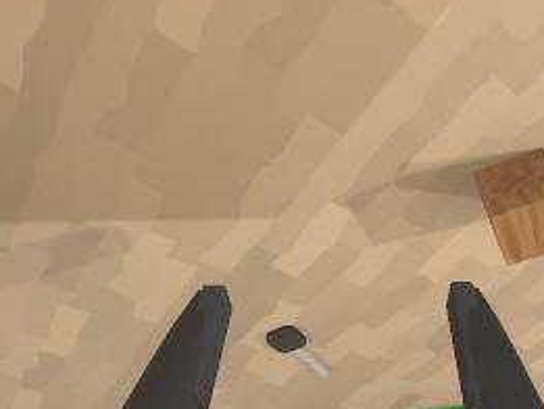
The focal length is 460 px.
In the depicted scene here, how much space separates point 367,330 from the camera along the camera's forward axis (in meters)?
0.254

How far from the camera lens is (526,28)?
0.467 ft

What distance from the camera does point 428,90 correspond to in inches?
6.35

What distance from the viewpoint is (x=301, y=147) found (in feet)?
0.603

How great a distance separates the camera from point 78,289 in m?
0.253

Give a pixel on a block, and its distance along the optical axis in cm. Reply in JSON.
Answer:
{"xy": [528, 207], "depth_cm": 15.3}

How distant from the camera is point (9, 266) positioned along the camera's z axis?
24.6cm

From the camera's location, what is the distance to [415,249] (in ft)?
0.693

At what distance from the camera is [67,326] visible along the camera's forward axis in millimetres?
274

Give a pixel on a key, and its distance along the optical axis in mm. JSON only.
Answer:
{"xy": [294, 343], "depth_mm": 262}
